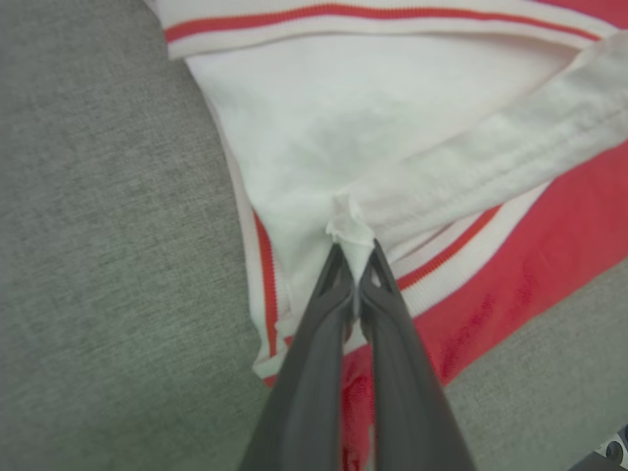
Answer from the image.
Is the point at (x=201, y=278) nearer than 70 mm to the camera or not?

no

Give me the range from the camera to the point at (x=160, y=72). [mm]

106

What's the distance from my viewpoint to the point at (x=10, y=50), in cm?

10.3

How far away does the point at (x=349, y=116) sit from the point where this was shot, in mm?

101

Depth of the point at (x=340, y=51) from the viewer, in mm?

103

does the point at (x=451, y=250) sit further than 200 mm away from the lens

no

